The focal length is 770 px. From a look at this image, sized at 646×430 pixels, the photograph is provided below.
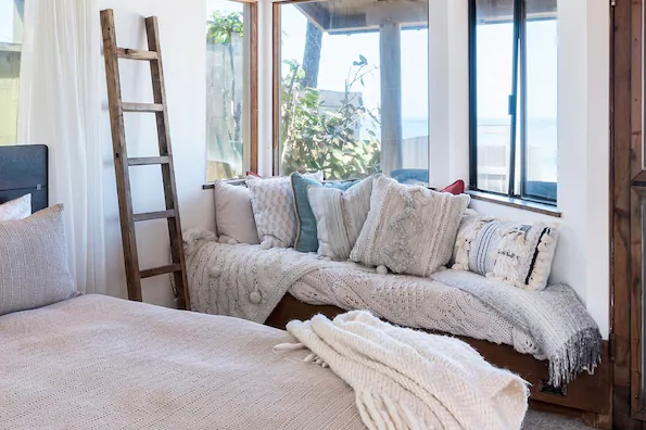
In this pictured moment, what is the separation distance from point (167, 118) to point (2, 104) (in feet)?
3.10

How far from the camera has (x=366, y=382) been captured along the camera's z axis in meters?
1.98

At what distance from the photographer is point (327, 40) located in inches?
187

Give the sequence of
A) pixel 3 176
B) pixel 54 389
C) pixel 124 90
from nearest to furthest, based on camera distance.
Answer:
pixel 54 389
pixel 3 176
pixel 124 90

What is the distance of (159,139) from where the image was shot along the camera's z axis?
390 centimetres

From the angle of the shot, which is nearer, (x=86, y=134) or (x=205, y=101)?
(x=86, y=134)

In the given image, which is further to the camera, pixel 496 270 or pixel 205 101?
pixel 205 101

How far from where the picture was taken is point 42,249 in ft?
8.85

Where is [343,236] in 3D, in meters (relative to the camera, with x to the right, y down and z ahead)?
(0.08, 0.09, 3.98)

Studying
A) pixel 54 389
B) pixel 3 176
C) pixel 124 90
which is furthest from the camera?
pixel 124 90

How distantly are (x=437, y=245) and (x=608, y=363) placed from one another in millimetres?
809

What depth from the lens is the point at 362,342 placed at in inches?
82.9

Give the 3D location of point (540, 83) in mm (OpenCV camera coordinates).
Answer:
(969, -625, 3741)

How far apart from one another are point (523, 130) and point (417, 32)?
36.8 inches

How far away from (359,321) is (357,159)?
8.32ft

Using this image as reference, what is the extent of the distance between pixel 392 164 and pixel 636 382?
5.73ft

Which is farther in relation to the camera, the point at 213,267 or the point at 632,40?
the point at 213,267

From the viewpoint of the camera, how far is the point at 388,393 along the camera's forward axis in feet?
6.29

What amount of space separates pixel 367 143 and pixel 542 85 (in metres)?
1.24

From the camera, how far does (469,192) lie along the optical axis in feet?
14.0

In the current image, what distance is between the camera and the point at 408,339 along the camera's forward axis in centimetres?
219

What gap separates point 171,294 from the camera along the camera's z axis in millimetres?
4132

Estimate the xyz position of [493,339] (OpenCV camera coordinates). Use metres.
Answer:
(0.66, 0.49, 3.41)
